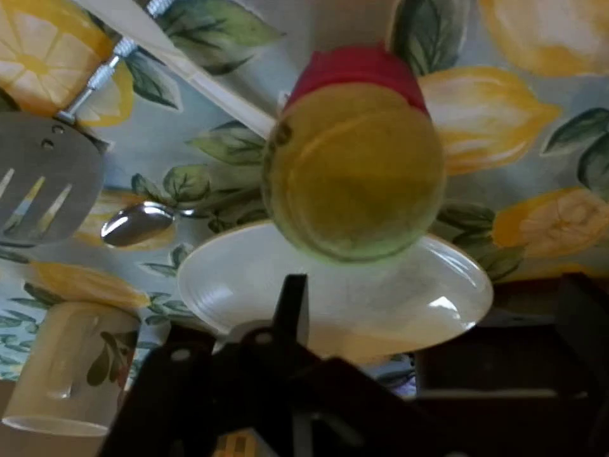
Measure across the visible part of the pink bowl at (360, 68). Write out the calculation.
Actual size ≈ 4.3 cm
Edge pixels: (300, 76), (415, 79)
Size in pixels = √((415 − 300)² + (79 − 76)²) = 115 px
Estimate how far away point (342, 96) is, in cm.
13.7
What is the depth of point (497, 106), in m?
0.209
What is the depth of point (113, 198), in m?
0.276
